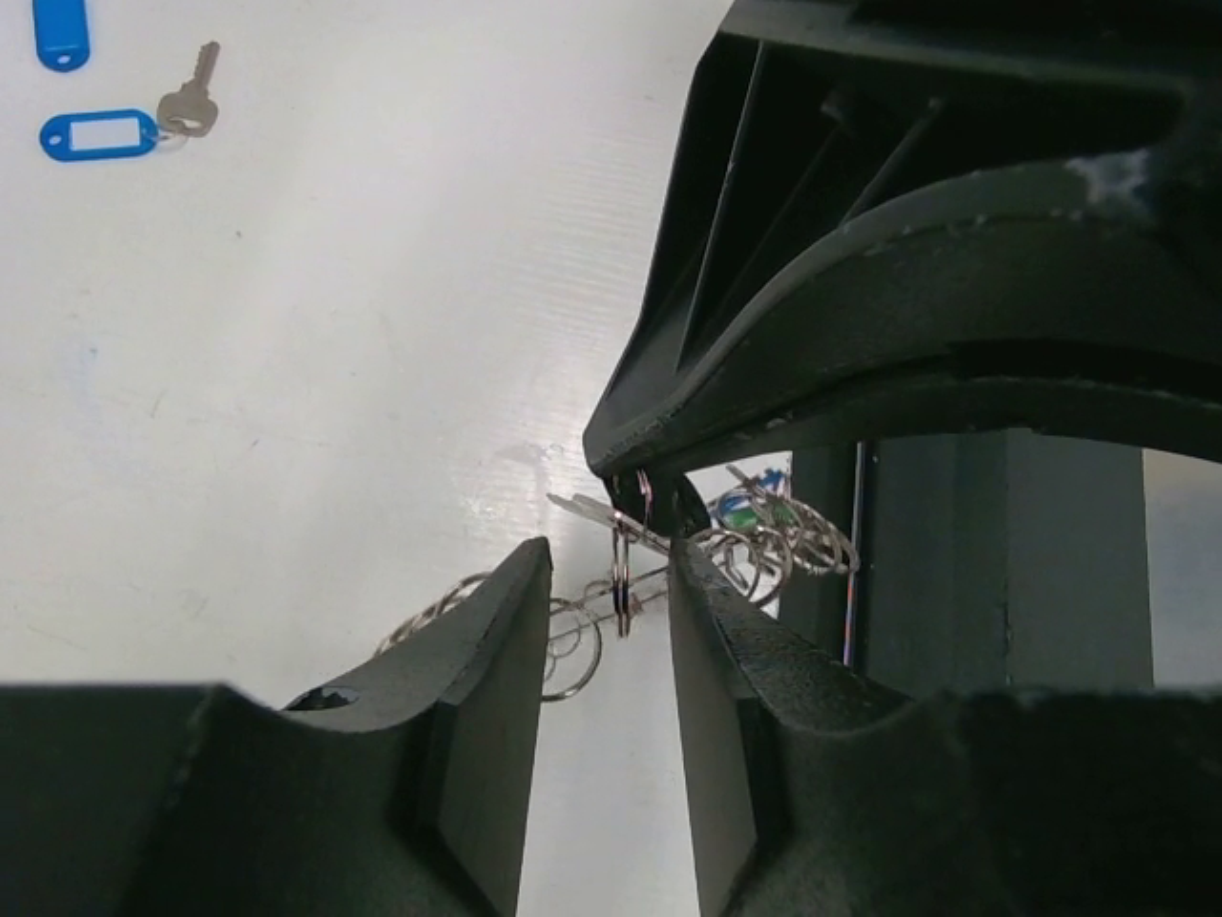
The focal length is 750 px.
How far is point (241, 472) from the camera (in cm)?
30.1
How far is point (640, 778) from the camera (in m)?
0.287
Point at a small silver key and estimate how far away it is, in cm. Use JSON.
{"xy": [188, 113], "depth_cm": 34.3}
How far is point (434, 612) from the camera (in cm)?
29.4
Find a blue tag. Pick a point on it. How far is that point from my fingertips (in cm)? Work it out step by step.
Where the fingertips would meet: at (606, 556), depth ~ 14.9 cm
Blue tag: at (125, 132), depth ~ 33.6 cm
Ahead = object depth - fingertip depth = 33.6 - 14.9 = 18.7 cm
Right of the fingertips ~ -22.1 cm
Down from the fingertips ~ -17.0 cm
Straight-line distance = sqrt(ahead**2 + right**2 + down**2) = sqrt(18.7**2 + (-22.1)**2 + (-17.0)**2) = 33.6 cm
